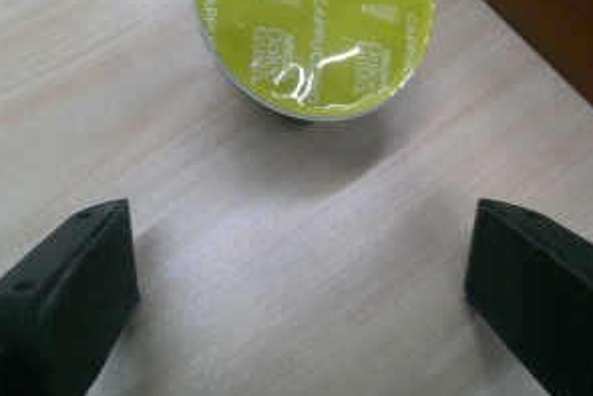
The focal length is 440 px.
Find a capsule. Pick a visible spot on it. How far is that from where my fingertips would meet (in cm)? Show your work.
Where the fingertips would meet: pixel (294, 226), depth ≈ 11.4 cm
Capsule: pixel (316, 27), depth ≈ 9.2 cm
Ahead = object depth - fingertip depth = 9.2 - 11.4 = -2.2 cm
Right of the fingertips ≈ 0.3 cm
Down from the fingertips ≈ -4.3 cm
Total distance = sqrt(ahead^2 + right^2 + down^2) = sqrt((-2.2)^2 + 0.3^2 + (-4.3)^2) = 4.8 cm
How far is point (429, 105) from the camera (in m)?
0.12
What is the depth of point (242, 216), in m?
0.11
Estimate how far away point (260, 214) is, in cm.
11.4
